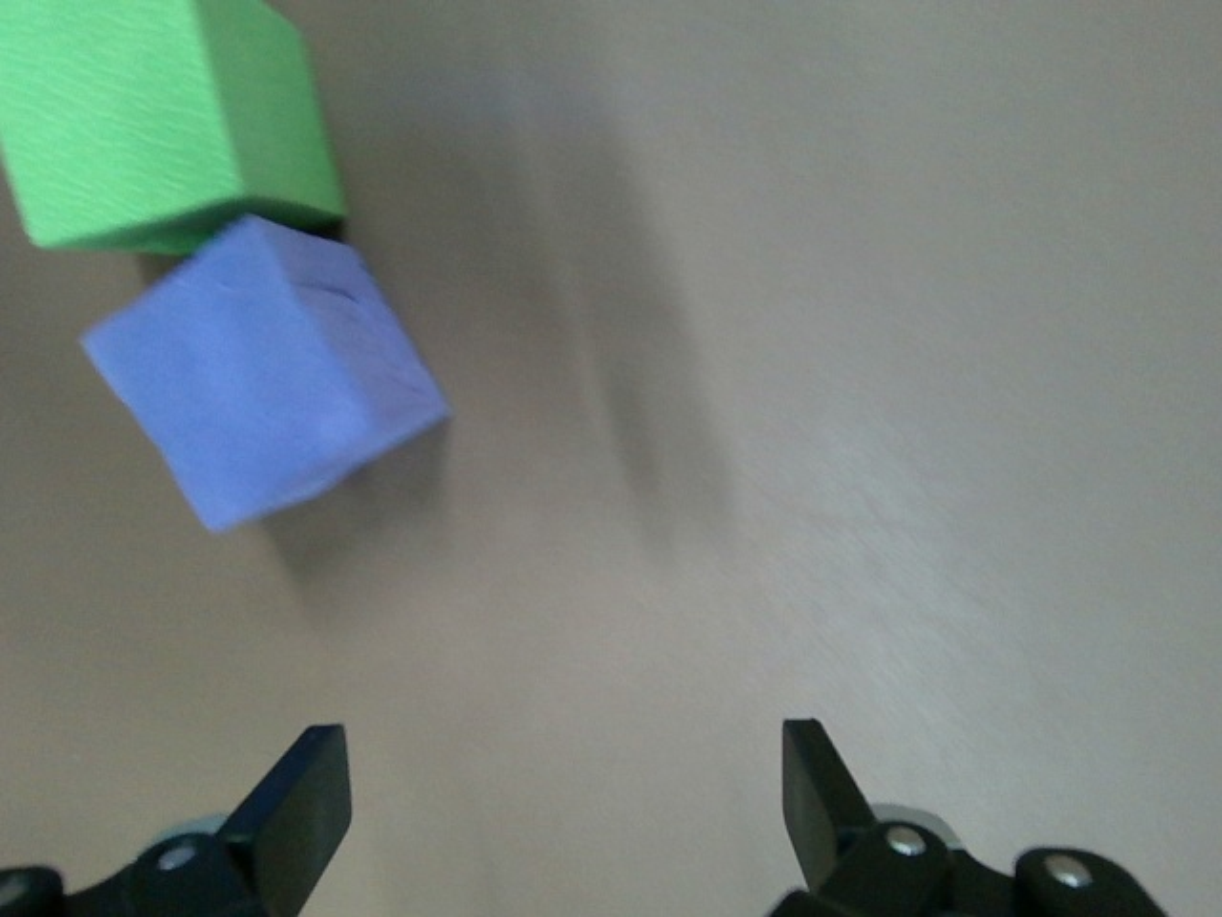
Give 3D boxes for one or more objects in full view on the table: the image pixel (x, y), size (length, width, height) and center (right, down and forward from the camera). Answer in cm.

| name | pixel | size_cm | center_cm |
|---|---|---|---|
| blue cube | [270, 365] | [6.7, 6.2, 5.5] | [-9.5, -2.4, 21.9] |

